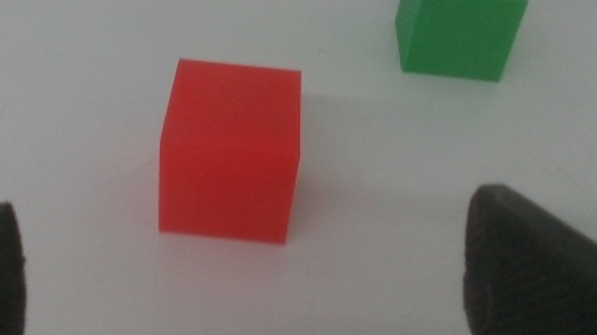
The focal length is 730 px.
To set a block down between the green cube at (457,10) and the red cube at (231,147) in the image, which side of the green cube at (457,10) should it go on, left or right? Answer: Left
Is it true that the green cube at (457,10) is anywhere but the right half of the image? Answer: No
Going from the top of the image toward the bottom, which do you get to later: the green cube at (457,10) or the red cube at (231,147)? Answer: The red cube
